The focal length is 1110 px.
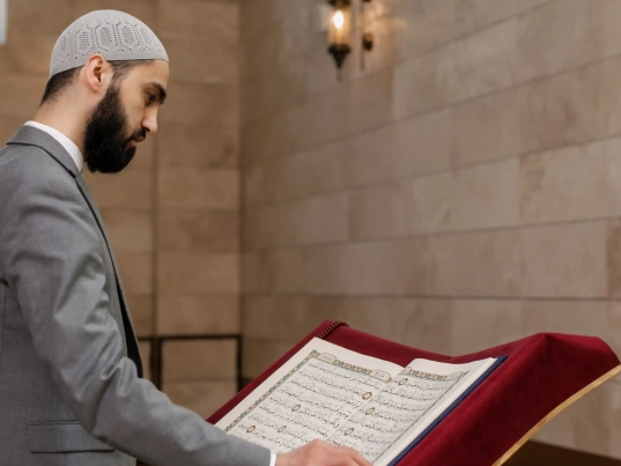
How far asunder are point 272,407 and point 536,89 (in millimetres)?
2822

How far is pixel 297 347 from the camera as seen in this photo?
213 centimetres

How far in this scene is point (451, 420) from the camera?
1571 millimetres

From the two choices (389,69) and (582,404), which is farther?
(389,69)

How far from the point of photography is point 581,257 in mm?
4178

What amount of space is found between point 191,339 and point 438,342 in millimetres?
2875

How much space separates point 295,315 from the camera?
6.87m

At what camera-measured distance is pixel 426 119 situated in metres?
5.31

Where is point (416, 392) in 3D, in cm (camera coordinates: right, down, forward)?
(16, 25, 171)

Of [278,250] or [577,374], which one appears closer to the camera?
[577,374]

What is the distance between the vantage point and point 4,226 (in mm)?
1614

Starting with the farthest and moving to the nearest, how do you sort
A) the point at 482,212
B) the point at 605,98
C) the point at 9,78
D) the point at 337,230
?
the point at 9,78
the point at 337,230
the point at 482,212
the point at 605,98

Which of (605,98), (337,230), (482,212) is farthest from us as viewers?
(337,230)

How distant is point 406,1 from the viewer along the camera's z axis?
5.52 meters

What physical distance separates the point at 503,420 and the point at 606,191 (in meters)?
2.64

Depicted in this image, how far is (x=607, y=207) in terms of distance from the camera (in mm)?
4040

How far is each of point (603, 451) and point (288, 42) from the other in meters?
3.82

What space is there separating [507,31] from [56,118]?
10.6ft

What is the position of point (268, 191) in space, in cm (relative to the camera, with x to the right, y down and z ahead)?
(-28, -28, 737)

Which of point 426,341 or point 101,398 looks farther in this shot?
point 426,341

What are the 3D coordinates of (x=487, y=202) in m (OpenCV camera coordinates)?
(0.77, -0.13, 4.80)

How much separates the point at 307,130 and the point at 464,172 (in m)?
1.93

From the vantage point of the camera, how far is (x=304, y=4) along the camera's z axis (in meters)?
6.83
